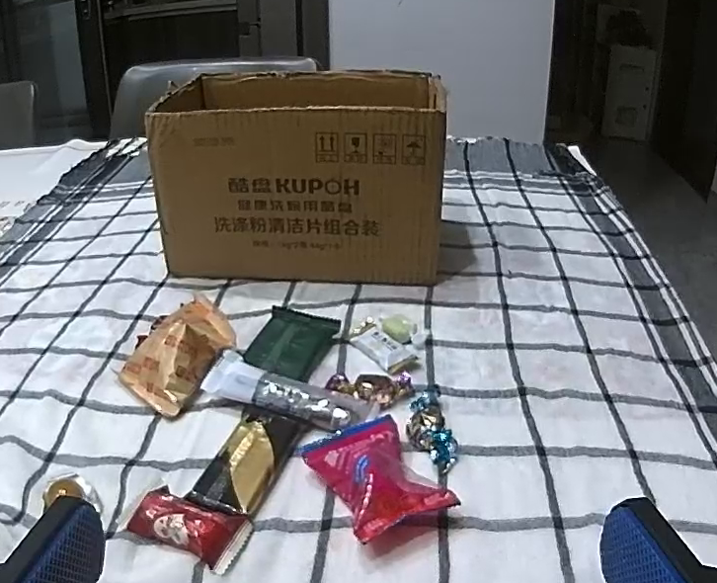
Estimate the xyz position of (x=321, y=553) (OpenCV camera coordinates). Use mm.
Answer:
(-18, 129, 281)

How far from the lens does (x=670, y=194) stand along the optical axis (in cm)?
268.2

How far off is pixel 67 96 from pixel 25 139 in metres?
0.97

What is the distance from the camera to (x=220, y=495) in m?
0.30

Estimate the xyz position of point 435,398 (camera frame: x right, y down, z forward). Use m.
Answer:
(0.048, 0.067, 0.378)

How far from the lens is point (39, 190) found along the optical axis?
74.1 cm

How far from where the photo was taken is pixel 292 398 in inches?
14.07

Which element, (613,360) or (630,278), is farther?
(630,278)

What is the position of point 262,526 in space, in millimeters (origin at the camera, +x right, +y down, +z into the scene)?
(-50, 120, 295)

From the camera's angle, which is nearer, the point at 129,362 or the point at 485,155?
the point at 129,362

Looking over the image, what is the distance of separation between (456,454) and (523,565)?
0.08 meters

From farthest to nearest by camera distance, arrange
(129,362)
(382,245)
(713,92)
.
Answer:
1. (713,92)
2. (382,245)
3. (129,362)

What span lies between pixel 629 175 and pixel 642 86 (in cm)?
80.7

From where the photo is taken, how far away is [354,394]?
37.3 centimetres

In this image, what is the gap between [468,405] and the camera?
37.7 cm

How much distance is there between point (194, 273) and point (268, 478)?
0.25 meters

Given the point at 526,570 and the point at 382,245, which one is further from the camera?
the point at 382,245

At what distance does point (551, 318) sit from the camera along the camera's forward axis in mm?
461

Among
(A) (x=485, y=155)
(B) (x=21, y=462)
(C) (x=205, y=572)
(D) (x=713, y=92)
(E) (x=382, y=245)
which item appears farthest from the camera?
(D) (x=713, y=92)

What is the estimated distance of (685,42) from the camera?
2.82 m

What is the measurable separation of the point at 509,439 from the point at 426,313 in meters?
0.14

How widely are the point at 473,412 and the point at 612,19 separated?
12.030 feet

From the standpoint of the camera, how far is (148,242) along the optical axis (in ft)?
1.91
